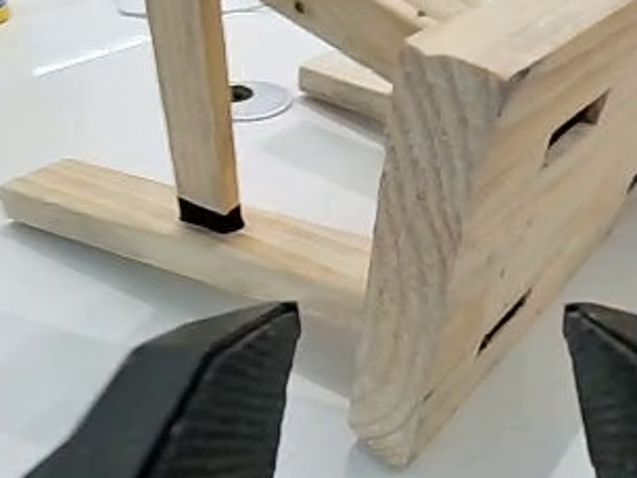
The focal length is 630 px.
Operator: Say the depth of the spot at (406, 405).
A: 8.6cm
B: 18.0cm
Robot: B
Operator: From where the camera stands, is the spot at (439, 107) or the spot at (372, 322) closer?
A: the spot at (439, 107)
B: the spot at (372, 322)
Robot: A
Operator: what depth is the spot at (374, 26) at
A: 8.0cm
B: 16.5cm
Robot: B
Operator: As seen in the photo, which lies farther from the camera: the spot at (308, 295) or the spot at (366, 328)?
A: the spot at (308, 295)
B: the spot at (366, 328)
Robot: A
Operator: Need depth of the spot at (533, 303) from the camera.
A: 13.1cm
B: 23.3cm
C: 41.3cm
Robot: B
Operator: Based on this photo, what's the distance between the spot at (533, 303) and the spot at (366, 328)?
A: 14.7cm
B: 8.8cm
Robot: B
